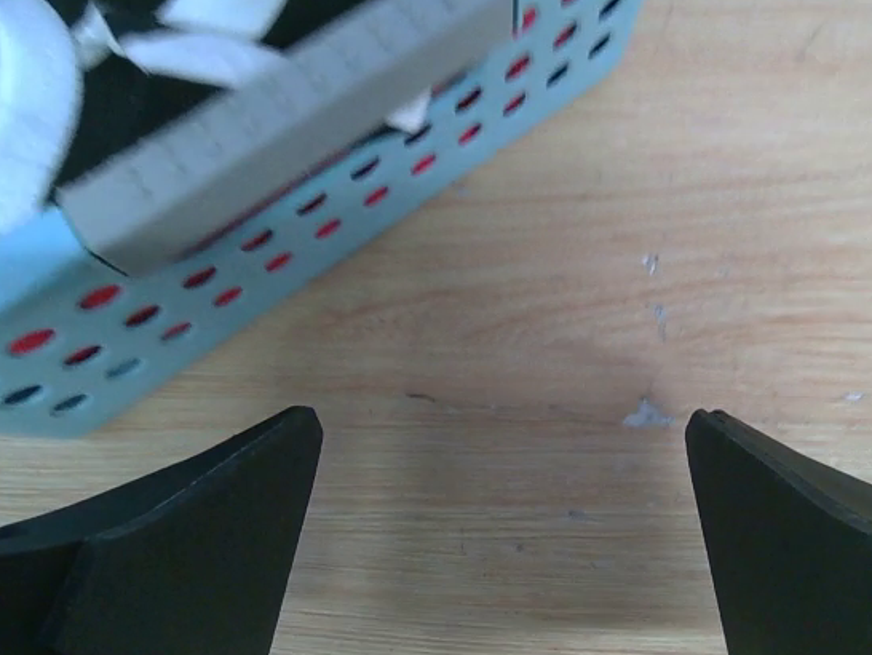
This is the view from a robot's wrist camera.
find the forward offset of the short straight pale strip at pixel (238,2) from the fingertips along the tool axis
(in cm) Roughly is fine.
6 centimeters
The basket at pixel (87,337) sideways from the fingers: how far? (in cm) Roughly is fine.
left by 8 centimeters
Gripper pointing at the short straight pale strip at pixel (238,2) with under 5 centimeters of offset from its axis?
no
